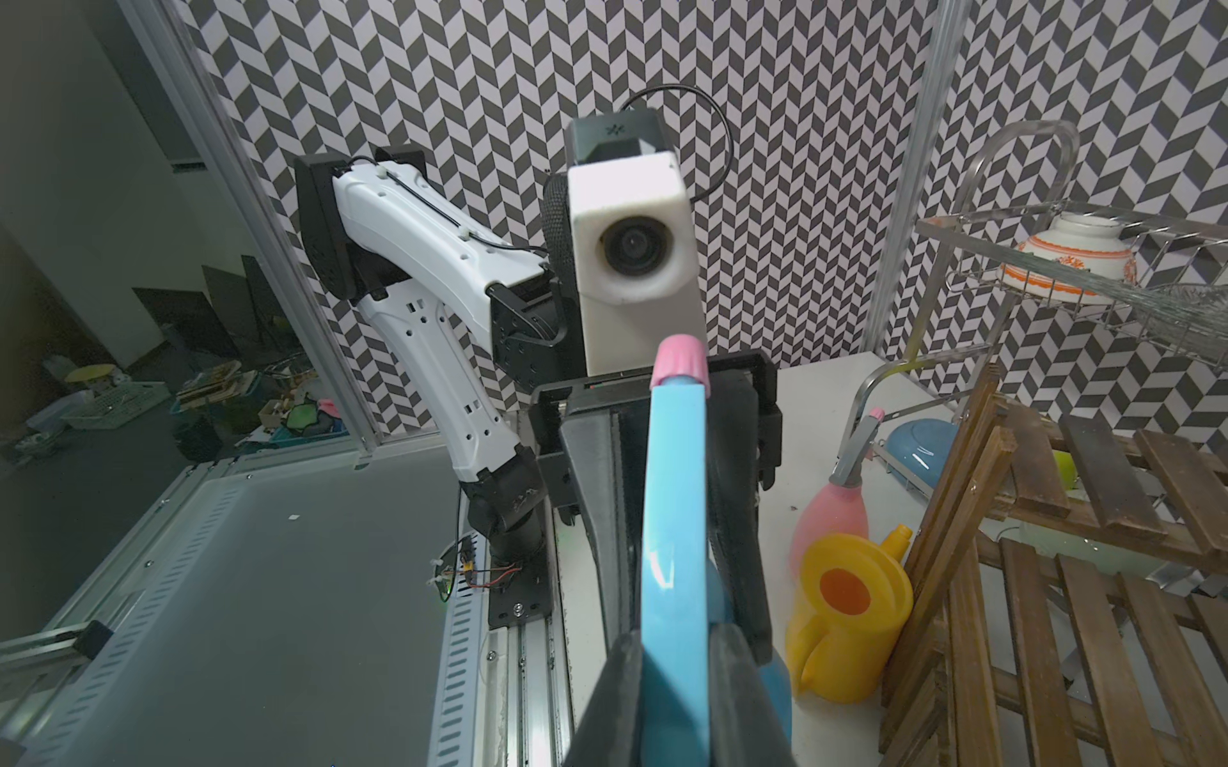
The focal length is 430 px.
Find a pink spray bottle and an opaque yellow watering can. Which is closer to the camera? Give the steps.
Pink spray bottle: pixel (833, 512), depth ≈ 42.9 cm
Opaque yellow watering can: pixel (854, 589), depth ≈ 37.4 cm
Depths: 37.4 < 42.9
Closer: opaque yellow watering can
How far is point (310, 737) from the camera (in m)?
0.40
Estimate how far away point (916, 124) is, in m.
0.71
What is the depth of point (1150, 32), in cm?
45.7
